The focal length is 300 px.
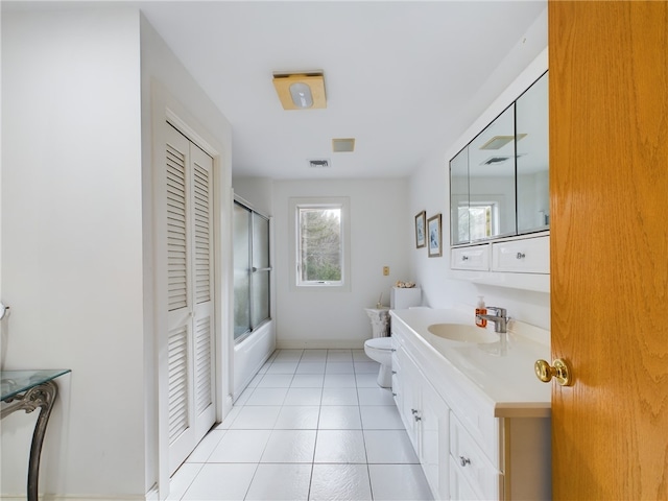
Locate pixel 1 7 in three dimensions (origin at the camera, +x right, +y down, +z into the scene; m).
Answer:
(-1.46, -1.06, 1.32)

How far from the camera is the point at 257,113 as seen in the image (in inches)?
87.7

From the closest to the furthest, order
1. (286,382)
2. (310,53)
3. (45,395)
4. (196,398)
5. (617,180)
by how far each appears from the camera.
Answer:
(617,180) → (45,395) → (310,53) → (196,398) → (286,382)

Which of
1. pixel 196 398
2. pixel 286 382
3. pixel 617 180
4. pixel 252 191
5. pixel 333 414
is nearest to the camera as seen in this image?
pixel 617 180

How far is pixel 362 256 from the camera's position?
160 inches

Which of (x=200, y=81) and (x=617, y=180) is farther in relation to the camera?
(x=200, y=81)

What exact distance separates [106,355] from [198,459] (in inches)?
37.4

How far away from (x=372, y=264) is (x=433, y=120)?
6.90 ft

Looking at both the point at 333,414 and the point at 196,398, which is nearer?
the point at 196,398

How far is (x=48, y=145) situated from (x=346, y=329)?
345cm

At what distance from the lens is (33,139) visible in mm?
1313

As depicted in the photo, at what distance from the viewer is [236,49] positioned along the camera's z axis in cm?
156

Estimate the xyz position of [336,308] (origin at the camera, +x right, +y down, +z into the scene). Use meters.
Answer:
(0.04, 0.78, 4.07)

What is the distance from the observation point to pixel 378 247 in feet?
13.3

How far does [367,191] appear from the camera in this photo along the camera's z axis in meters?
4.06

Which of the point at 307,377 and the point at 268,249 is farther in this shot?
the point at 268,249

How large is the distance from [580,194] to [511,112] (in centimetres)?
87

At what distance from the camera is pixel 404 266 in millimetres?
4051

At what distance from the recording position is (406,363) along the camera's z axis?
6.16 feet

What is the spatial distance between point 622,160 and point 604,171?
0.04 meters

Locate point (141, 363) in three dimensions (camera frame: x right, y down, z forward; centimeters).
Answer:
(-84, 50, 132)

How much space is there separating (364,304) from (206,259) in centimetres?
245

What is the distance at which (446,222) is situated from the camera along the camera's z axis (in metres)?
2.52
